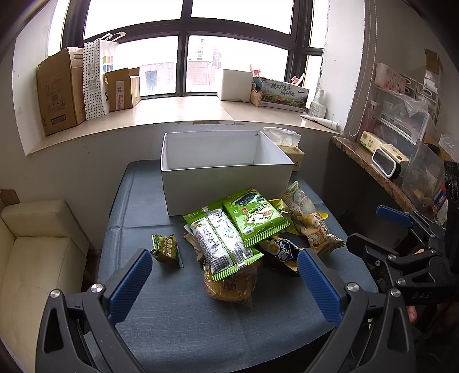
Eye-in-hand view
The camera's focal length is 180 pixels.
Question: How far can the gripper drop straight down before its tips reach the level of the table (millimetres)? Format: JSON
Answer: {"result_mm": 183}

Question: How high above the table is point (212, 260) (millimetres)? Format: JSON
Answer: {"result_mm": 68}

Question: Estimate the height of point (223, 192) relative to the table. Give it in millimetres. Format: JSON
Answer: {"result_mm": 57}

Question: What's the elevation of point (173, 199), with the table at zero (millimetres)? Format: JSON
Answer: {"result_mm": 49}

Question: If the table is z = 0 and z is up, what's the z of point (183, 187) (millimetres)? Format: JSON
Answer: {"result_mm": 80}

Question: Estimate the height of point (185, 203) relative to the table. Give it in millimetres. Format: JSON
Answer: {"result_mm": 35}

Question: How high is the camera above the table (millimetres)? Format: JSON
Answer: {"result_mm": 295}

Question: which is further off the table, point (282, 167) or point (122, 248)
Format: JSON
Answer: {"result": "point (282, 167)"}

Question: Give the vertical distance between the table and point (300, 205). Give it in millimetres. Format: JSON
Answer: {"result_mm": 61}

